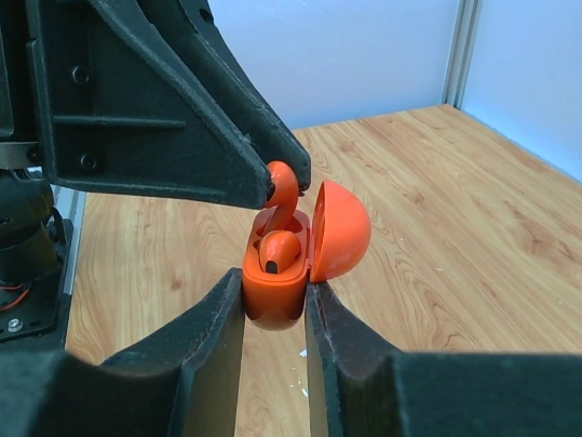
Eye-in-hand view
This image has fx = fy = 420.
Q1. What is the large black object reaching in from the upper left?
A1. Another robot gripper

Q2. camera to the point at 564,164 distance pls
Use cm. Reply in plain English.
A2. Measured from the camera, the point at 564,164 is 66.9 centimeters away.

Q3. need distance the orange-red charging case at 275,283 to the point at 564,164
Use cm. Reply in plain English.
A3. The orange-red charging case at 275,283 and the point at 564,164 are 71.2 centimeters apart.

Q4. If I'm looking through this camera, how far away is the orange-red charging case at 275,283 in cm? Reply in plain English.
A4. Seen from the camera, the orange-red charging case at 275,283 lies at a depth of 12.3 centimeters.

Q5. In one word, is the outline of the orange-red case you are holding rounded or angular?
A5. Rounded

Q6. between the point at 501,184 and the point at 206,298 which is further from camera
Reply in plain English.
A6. Between the point at 206,298 and the point at 501,184, the one that lies farther from the camera is the point at 501,184.

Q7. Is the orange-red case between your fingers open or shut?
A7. The case is open.

